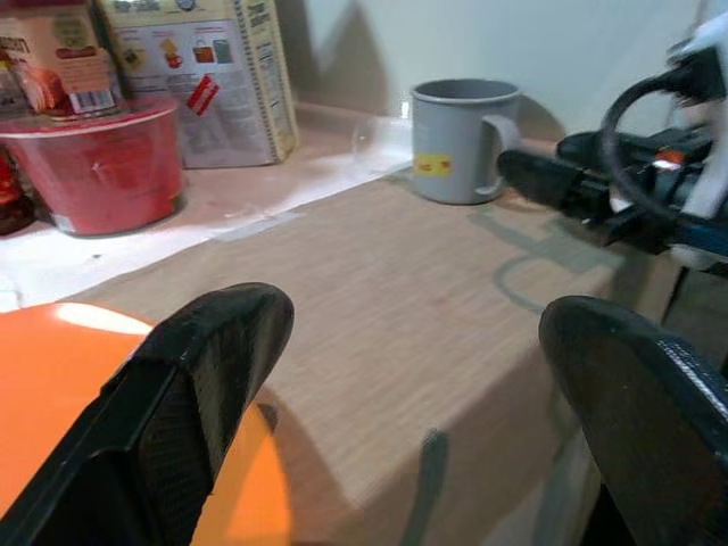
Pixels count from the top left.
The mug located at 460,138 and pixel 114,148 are 242 mm apart.
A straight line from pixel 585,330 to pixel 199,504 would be 72 mm long.
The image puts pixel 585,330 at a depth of 86 mm.
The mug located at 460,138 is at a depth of 323 mm.
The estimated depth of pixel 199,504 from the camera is 72 mm.
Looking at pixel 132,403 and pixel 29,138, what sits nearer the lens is pixel 132,403.
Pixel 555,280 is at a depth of 256 mm.
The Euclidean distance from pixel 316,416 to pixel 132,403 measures 128 mm.
